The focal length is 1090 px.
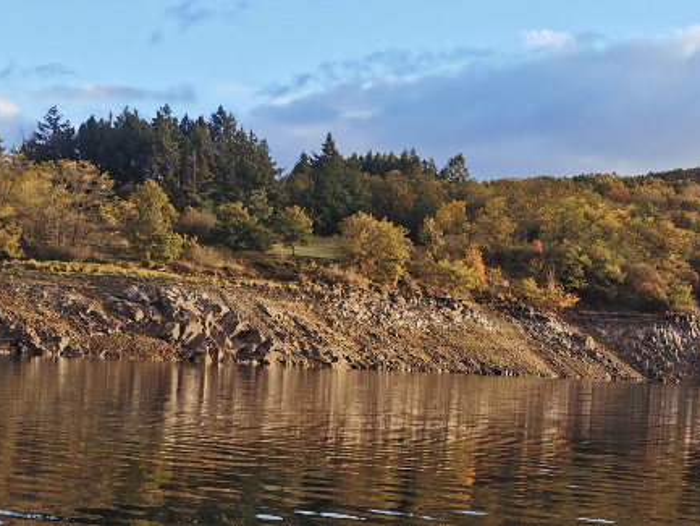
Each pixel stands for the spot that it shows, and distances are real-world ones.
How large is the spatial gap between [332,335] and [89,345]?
53.7 feet

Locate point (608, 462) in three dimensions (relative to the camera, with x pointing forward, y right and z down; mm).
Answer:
(26230, 6317, 4876)

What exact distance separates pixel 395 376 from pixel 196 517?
48496mm

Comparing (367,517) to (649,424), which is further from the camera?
(649,424)

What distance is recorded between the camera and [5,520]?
15982 millimetres

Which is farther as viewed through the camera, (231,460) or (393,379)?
(393,379)

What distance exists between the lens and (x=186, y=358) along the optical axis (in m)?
70.6

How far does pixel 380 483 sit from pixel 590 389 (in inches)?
1728

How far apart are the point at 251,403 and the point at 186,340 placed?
3457 cm

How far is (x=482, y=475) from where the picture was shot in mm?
22908

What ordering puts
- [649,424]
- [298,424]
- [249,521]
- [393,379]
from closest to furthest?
[249,521] < [298,424] < [649,424] < [393,379]

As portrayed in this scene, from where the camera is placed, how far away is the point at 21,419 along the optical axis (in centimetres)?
2887

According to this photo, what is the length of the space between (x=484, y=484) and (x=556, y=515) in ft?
11.3

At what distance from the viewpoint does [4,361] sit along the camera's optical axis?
188ft

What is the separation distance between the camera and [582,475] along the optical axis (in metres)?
23.6

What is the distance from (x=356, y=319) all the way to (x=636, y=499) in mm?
59992

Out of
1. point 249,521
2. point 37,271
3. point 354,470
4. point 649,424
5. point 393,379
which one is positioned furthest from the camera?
point 37,271

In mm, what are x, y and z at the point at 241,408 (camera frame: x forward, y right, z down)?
(36072, -3466, 4722)

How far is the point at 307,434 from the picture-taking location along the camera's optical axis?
29223 mm

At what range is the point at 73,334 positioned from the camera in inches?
2775

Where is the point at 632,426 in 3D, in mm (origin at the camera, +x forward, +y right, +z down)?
(37212, 9825, 5696)

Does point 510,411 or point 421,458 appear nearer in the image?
point 421,458

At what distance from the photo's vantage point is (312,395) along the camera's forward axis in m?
44.0
